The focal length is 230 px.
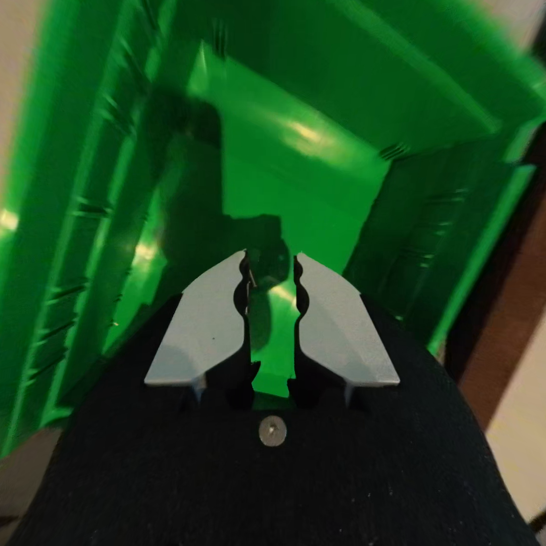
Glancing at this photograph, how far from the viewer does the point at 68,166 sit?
3.73 inches

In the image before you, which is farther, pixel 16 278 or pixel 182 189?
pixel 182 189

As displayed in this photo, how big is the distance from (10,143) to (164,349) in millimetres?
203

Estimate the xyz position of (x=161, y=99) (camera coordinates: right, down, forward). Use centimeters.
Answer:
(-6.8, -10.7, 14.1)

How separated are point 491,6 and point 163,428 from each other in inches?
14.87

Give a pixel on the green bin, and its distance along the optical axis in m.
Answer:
(88, 177), 0.107 m

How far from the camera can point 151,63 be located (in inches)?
4.75

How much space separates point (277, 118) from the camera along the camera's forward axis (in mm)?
186

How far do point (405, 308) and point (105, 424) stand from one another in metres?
0.169

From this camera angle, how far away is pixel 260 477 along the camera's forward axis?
0.138 ft

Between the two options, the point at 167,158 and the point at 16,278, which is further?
the point at 167,158

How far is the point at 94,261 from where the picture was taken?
135mm

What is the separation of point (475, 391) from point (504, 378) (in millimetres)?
24

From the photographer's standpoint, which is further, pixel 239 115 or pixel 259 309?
pixel 259 309

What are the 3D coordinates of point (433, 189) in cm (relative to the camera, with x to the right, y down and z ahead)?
(11.7, -6.1, 16.8)

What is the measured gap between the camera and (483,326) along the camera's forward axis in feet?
0.676

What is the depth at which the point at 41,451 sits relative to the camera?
8.04 inches

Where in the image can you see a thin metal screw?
(251, 279)

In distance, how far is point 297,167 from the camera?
0.648ft
